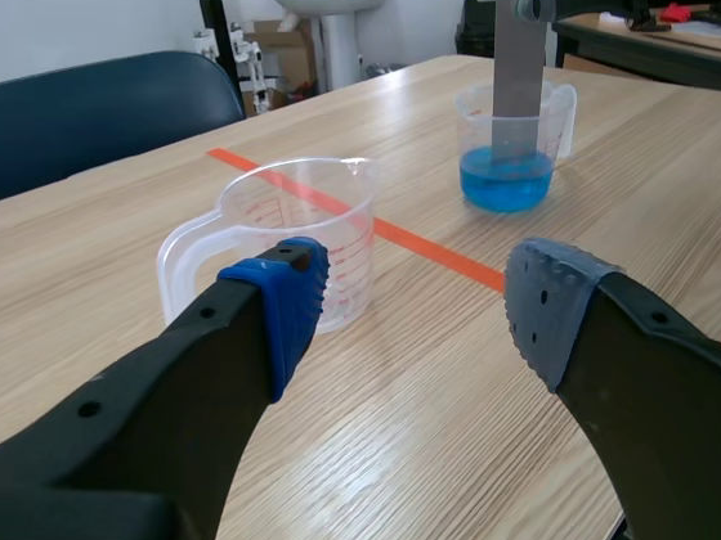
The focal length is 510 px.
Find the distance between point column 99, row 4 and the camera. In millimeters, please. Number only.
1912
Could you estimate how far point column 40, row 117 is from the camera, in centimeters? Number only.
67.6
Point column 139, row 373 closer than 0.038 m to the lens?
no
